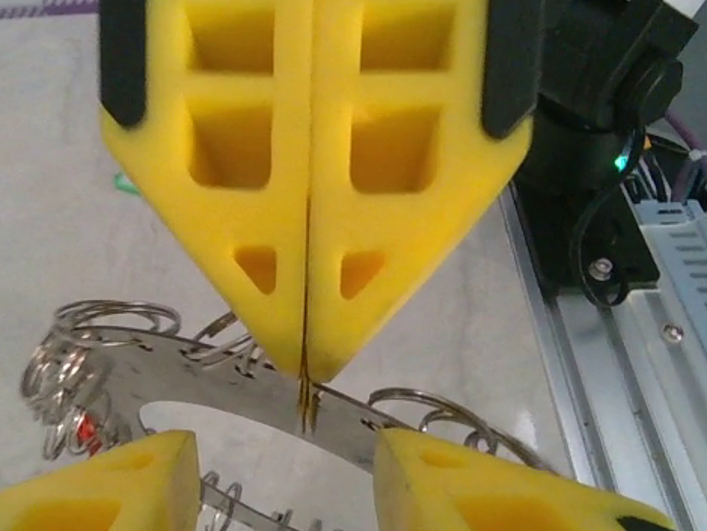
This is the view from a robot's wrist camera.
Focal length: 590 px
Centering the tool tip on the grey slotted rail @ (x=697, y=311) calls for a sideways translation of 0.246 m right.
Along the tool axis, the grey slotted rail @ (x=697, y=311) sits beyond the tool tip by 0.223 m.
